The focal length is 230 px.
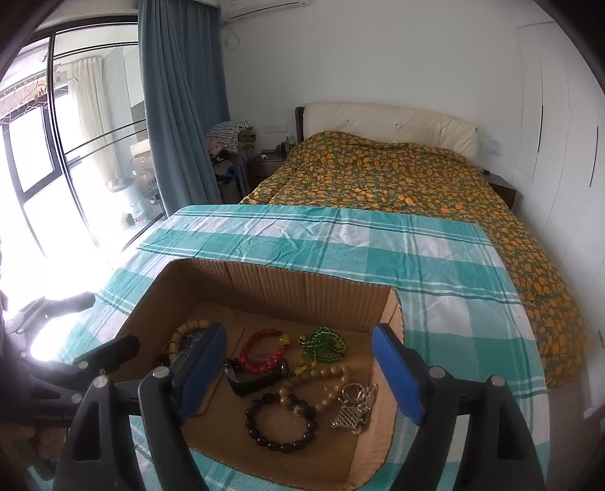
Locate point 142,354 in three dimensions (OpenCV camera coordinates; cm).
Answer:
(-20.3, 12.2, 23.6)

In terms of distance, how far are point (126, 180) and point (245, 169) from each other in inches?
59.22

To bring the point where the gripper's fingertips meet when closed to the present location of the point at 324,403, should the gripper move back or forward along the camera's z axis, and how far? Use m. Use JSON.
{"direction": "forward", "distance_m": 0.076}

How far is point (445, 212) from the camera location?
107.5 cm

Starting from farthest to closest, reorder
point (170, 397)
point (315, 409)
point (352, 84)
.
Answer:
point (352, 84) > point (315, 409) > point (170, 397)

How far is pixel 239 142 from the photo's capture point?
79.11 inches

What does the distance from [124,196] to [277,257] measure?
9.267 ft

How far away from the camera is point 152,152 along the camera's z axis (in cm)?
130.6

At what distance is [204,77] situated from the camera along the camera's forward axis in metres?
1.584

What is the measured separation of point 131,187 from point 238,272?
276.6cm

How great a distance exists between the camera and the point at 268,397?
220mm

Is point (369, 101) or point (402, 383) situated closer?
point (402, 383)

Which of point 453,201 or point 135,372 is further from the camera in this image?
point 453,201

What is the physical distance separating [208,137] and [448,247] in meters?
2.270

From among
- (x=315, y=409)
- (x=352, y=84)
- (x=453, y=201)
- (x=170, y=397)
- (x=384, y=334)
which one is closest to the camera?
(x=170, y=397)

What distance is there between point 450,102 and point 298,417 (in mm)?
2482

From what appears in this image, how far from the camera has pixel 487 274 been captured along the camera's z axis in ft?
1.079

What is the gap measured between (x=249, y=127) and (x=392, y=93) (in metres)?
1.460

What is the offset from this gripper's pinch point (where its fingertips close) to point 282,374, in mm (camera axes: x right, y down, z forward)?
(-18, 86, 101)

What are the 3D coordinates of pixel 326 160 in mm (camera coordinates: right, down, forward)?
(219, -785, 1689)

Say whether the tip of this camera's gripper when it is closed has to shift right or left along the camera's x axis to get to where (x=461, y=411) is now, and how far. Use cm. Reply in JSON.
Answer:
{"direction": "right", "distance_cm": 6.4}

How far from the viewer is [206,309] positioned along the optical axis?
1.085ft

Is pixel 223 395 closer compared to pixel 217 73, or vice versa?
pixel 223 395

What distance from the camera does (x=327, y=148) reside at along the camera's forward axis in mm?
1721

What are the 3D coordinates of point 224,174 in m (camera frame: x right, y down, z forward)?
(-0.674, -0.798, 1.957)

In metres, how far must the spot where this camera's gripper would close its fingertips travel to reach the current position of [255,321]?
0.199

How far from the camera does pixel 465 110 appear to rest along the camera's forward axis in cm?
140.6
